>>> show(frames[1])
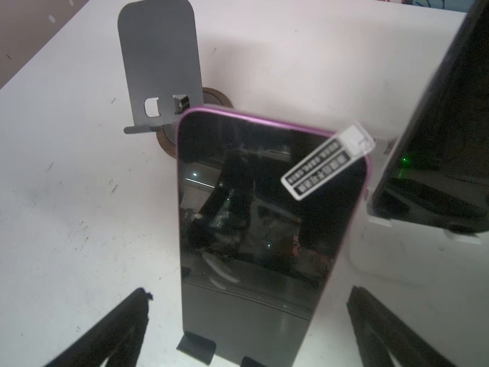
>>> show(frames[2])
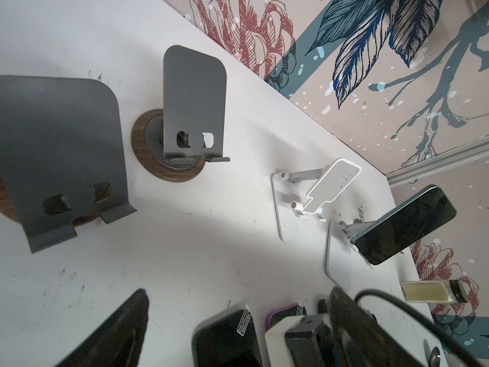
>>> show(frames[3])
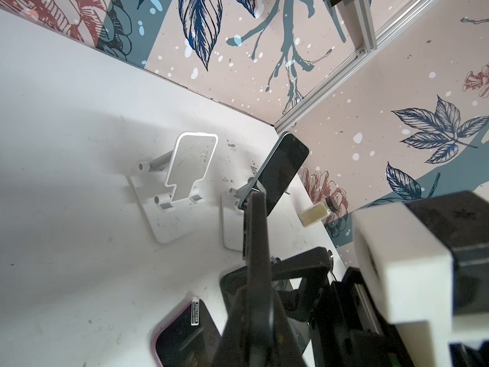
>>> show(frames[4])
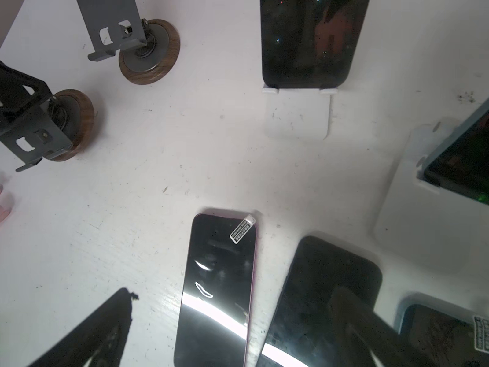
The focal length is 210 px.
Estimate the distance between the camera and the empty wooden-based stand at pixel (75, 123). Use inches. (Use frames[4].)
9.7 inches.

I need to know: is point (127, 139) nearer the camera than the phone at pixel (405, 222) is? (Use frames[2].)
Yes.

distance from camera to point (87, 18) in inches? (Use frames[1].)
14.3 inches.

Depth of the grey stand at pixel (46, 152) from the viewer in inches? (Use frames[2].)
4.9 inches.

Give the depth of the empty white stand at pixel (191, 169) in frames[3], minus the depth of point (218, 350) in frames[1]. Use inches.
5.3 inches.

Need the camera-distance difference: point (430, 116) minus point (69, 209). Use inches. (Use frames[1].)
-5.3 inches.

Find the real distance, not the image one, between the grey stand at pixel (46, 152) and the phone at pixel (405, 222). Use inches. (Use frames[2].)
17.4 inches.

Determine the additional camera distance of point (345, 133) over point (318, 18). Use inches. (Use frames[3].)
7.6 inches.

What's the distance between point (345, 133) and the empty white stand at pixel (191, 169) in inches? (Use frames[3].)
25.6 inches.

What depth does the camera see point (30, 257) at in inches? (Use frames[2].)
5.9 inches.

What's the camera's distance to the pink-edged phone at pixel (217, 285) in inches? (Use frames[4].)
8.2 inches.

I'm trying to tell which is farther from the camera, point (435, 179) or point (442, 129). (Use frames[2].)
Point (435, 179).

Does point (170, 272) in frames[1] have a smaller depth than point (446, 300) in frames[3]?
No.

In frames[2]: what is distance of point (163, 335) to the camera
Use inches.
7.3 inches.

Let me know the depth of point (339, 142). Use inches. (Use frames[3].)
29.3 inches.

